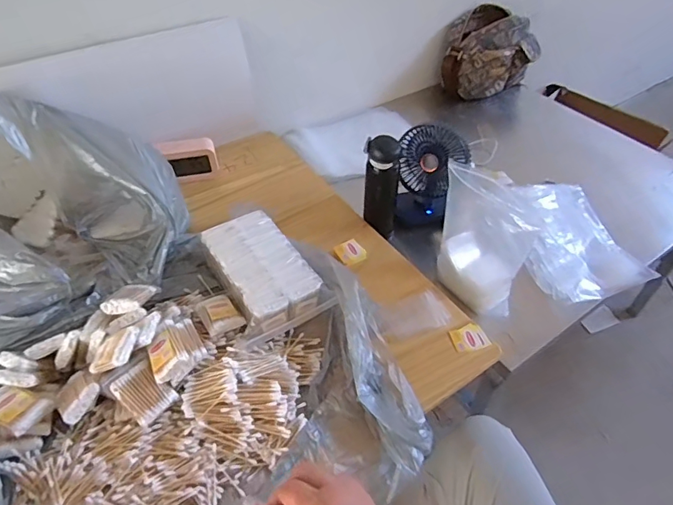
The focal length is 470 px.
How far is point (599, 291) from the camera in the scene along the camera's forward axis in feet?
2.813

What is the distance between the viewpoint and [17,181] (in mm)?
851

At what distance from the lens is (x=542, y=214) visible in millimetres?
1003

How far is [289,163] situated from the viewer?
1.070 m

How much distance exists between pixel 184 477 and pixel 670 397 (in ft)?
4.261

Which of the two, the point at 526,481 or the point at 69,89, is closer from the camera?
the point at 526,481

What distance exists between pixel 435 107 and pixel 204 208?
2.746 feet

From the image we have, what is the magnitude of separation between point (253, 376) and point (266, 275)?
15.8cm

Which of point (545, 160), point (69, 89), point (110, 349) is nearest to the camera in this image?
point (110, 349)

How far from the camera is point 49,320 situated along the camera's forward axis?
2.261 ft

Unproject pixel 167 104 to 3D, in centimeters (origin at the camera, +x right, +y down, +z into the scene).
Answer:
(-36.9, -32.4, 103.7)

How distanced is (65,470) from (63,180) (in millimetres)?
479

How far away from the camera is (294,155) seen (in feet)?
3.546

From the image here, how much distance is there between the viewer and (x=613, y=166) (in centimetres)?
132.2

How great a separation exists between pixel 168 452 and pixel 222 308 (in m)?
0.220

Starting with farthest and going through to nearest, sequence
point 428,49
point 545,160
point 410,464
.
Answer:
point 545,160, point 428,49, point 410,464

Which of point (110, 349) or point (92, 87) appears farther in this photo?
point (92, 87)

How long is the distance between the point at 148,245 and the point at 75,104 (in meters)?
0.391

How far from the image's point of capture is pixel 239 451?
0.616 m

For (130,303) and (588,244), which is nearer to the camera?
(130,303)

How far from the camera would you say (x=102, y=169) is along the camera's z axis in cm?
78.8

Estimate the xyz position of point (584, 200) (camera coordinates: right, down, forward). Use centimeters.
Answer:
(54.5, -11.5, 101.5)

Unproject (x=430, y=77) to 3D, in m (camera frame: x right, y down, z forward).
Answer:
(0.290, -0.542, 1.442)
